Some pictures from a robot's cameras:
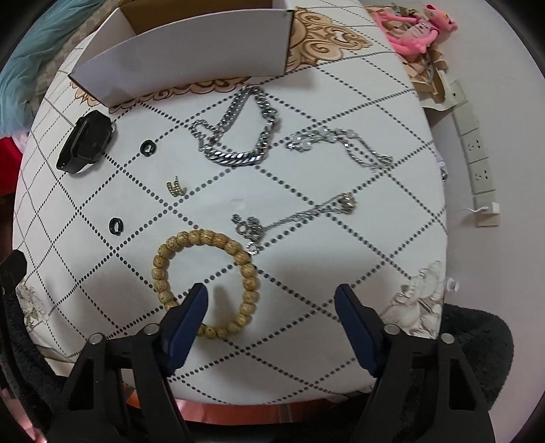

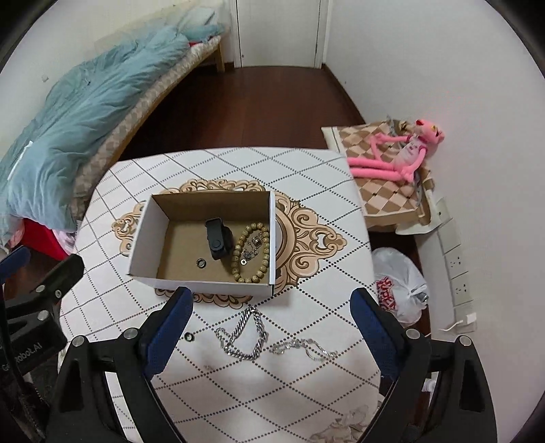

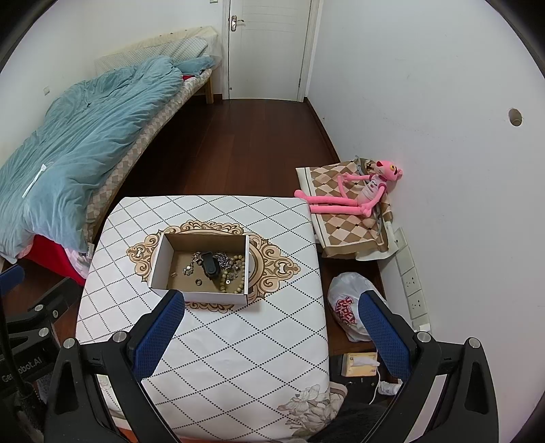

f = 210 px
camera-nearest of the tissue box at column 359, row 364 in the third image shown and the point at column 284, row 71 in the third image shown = the tissue box at column 359, row 364 in the third image shown
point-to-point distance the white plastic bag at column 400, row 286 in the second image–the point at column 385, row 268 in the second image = 0.095 meters
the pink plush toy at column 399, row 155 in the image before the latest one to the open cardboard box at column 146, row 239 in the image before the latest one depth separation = 0.361 meters
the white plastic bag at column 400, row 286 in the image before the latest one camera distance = 0.524 meters
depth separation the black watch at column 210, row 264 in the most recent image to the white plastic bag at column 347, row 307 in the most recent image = 0.274 meters
